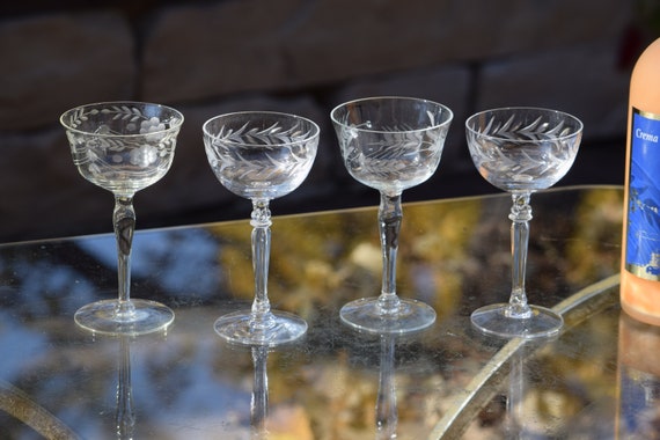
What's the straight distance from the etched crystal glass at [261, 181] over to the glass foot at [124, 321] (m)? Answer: 0.15 m
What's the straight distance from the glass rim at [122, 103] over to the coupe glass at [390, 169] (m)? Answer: 0.20 m
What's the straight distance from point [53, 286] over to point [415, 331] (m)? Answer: 0.27 m
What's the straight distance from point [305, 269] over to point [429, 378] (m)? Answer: 0.20 m
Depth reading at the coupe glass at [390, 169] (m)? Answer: Roughly 1.31 m.
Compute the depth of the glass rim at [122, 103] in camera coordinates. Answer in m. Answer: Depth: 1.35 m.
